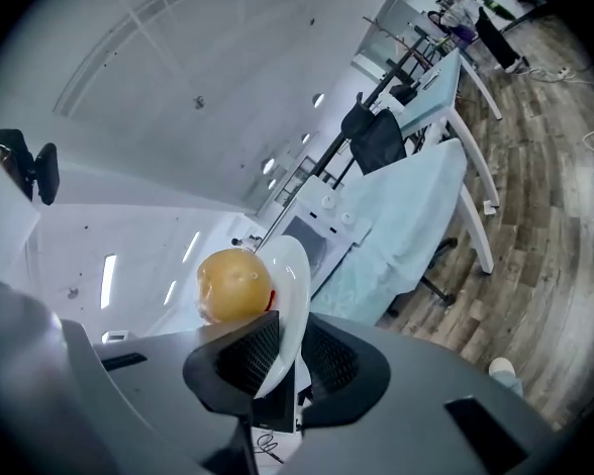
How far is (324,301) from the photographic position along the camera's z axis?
44.5 centimetres

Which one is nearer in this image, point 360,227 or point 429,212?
point 429,212

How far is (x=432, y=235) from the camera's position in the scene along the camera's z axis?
12.26 inches

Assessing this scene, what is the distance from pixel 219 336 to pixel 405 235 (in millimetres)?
389

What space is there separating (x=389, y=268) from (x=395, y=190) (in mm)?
277

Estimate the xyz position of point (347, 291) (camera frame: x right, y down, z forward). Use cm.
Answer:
(13.3, 14.4, 38.6)

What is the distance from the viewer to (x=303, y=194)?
16.25 inches

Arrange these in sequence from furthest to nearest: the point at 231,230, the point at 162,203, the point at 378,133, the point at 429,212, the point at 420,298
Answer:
the point at 231,230 > the point at 162,203 > the point at 420,298 > the point at 378,133 > the point at 429,212

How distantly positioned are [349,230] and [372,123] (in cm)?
57.1

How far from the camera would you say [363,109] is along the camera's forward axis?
0.539 m

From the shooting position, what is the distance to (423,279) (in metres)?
0.719

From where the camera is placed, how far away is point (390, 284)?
32.2 centimetres

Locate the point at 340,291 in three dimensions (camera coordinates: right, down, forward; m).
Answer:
(0.123, 0.151, 0.407)

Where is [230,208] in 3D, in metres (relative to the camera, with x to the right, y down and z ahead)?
(-1.635, -0.712, 3.564)

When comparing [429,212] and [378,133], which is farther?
[378,133]

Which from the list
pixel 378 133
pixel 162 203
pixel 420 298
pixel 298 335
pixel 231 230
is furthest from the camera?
pixel 231 230

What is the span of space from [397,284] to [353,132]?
2.650 feet

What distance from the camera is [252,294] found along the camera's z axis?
0.108 meters

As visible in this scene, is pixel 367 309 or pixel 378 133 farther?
pixel 378 133

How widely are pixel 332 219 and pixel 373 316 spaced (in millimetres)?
281

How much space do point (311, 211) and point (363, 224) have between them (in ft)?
0.524

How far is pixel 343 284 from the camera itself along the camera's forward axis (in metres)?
0.415

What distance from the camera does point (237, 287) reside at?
10.5 centimetres
